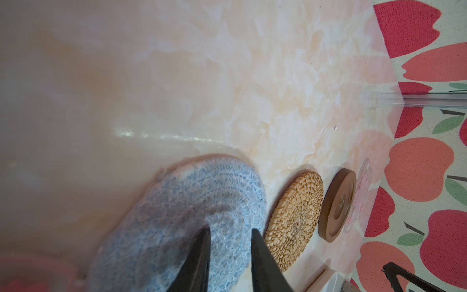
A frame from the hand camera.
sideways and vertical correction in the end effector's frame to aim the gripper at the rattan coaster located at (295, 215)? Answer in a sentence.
To line the gripper up with the rattan coaster located at (295, 215) in its own frame, it should move 68 mm right and 53 mm down.
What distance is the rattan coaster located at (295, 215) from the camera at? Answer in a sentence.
The rattan coaster located at (295, 215) sits 172 mm from the camera.
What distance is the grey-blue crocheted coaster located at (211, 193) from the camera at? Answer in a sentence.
The grey-blue crocheted coaster located at (211, 193) sits 99 mm from the camera.
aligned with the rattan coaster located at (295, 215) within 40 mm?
no
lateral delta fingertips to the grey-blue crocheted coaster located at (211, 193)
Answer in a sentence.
The lateral offset of the grey-blue crocheted coaster located at (211, 193) from the gripper fingertips is 12 mm left.
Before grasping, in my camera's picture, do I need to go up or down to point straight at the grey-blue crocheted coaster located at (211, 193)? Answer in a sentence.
The gripper, to aim squarely at the grey-blue crocheted coaster located at (211, 193), must move in the image up.
